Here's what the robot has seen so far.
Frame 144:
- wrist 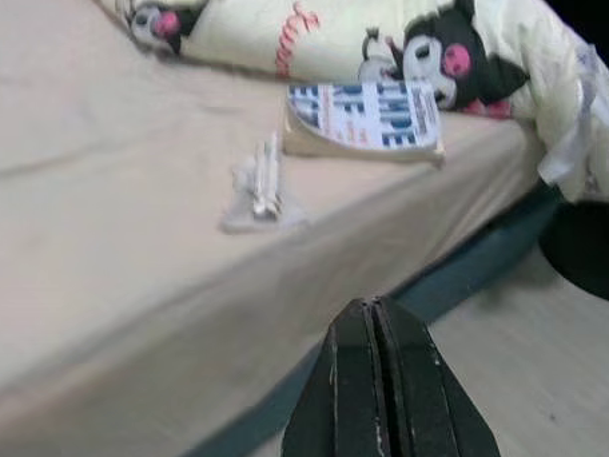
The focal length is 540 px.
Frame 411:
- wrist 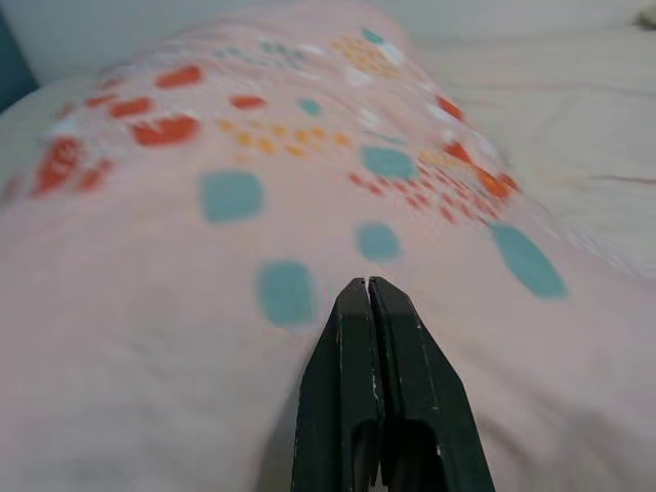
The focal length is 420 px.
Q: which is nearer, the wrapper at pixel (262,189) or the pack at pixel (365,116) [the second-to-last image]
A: the wrapper
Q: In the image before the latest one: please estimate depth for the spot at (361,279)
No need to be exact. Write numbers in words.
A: twenty-eight inches
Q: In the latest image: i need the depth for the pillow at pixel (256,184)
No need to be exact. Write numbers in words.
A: six inches
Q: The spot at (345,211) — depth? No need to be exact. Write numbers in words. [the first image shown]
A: twenty-five inches
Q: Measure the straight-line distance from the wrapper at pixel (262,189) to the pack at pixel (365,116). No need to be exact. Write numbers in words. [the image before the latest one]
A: eight inches
